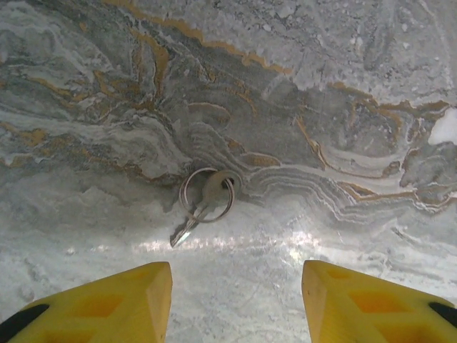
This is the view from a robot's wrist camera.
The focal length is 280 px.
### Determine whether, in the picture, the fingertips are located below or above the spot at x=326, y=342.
Above.

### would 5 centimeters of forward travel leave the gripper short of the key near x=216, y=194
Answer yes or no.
No.

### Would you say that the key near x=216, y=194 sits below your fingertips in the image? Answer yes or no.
No.

